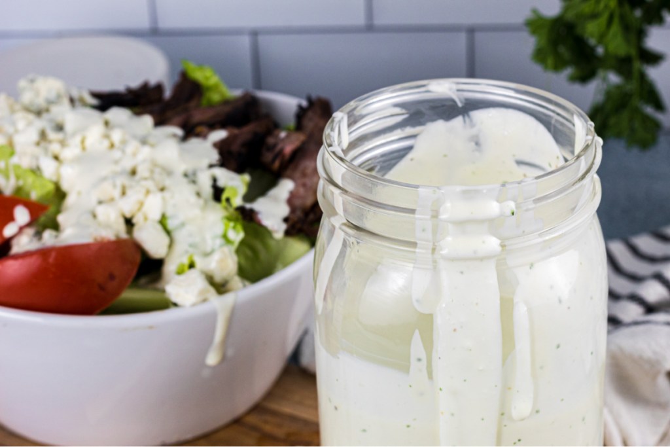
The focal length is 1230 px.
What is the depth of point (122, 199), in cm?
37.6
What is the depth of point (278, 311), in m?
0.374
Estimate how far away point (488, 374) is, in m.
0.286
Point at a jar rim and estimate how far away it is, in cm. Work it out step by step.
Position in the image: (458, 82)
Edge pixels: (324, 132), (593, 130)
Size in the image = √((593 - 324)² + (132 - 130)²) = 269 px
Physical size ≈ 6.7 cm
Distance from the camera = focal length · physical size / size in the image = 1230 · 6.7 / 269 = 30.6 cm
